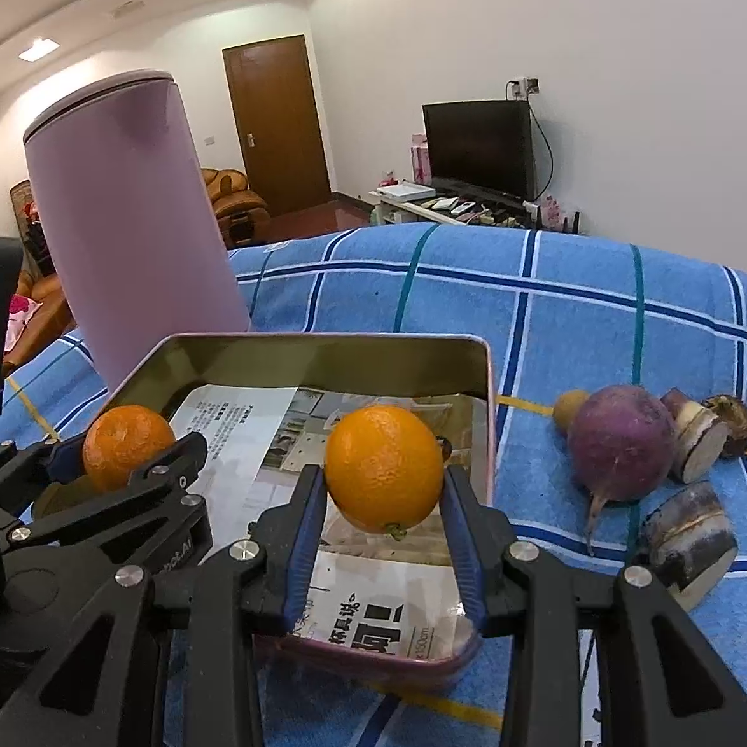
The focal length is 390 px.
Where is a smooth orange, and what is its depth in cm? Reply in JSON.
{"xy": [383, 469], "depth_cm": 10.4}
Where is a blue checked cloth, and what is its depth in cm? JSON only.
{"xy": [599, 319], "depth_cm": 21.5}
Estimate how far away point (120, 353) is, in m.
0.230
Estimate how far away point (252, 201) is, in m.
2.925
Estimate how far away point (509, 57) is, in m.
1.258
